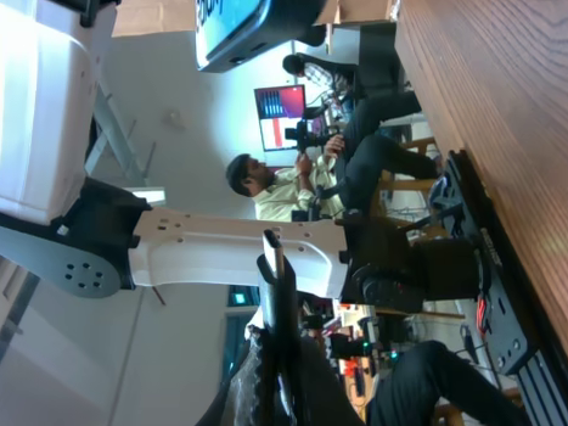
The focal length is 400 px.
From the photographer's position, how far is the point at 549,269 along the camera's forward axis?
0.315 meters

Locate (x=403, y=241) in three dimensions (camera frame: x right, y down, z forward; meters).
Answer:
(0.114, 0.027, 0.375)

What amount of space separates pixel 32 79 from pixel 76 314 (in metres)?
3.526

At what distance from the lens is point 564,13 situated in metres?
0.277

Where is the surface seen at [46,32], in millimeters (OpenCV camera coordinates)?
(-137, -105, 229)

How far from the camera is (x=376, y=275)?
0.349 m

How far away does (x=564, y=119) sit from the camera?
11.23 inches

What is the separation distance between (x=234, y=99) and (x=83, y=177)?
3.645m

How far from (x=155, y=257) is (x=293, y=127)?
2820 mm

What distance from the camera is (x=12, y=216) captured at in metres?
0.308

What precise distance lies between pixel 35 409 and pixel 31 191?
124.11 inches

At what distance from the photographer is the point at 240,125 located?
3915 mm

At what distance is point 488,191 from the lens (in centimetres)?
41.4

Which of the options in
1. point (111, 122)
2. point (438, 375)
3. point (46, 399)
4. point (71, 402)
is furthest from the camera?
point (111, 122)

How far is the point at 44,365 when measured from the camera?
2.867 meters

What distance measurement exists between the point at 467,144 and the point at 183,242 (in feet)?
1.125

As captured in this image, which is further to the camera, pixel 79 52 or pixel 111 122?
pixel 111 122

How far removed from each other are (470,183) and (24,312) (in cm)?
321.0

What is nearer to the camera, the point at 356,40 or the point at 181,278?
the point at 181,278

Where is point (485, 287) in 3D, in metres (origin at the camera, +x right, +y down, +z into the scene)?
(0.192, 0.071, 0.369)

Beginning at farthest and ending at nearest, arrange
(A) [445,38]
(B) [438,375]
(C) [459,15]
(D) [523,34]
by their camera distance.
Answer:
(B) [438,375]
(A) [445,38]
(C) [459,15]
(D) [523,34]

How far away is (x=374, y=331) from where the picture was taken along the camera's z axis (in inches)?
62.63

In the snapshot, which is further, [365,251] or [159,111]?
[159,111]
